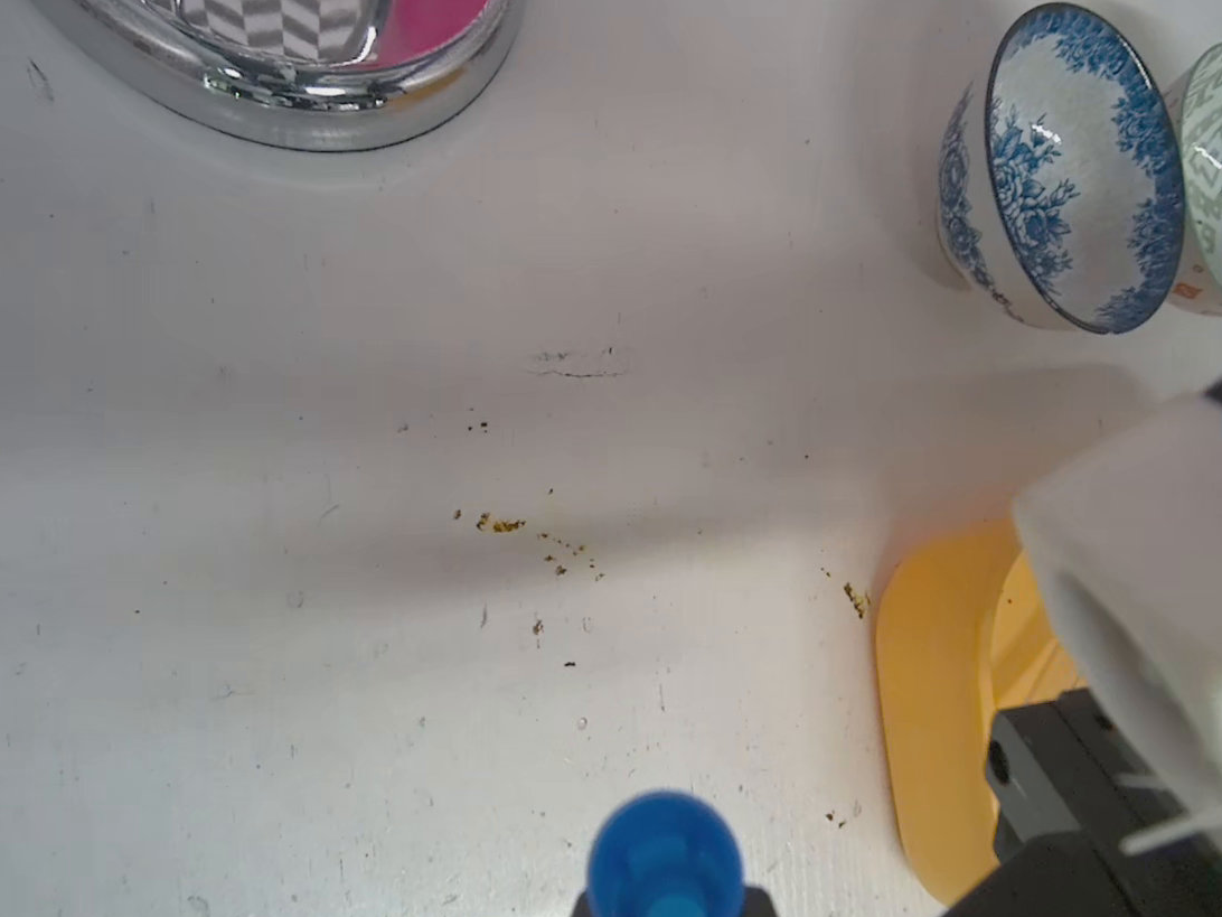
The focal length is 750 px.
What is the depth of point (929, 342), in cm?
33.8
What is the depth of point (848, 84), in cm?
32.6
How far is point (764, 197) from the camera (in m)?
0.301
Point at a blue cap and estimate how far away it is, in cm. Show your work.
Position in the image: (665, 864)
Endpoints: (588, 889), (743, 889)
Apparent size = 743 − 588 = 155 px
Real size ≈ 1.7 cm
Distance = focal length × real size ÷ apparent size = 750 × 1.7 ÷ 155 = 8.2 cm
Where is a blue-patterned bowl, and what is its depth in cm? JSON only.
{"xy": [1060, 169], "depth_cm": 34.9}
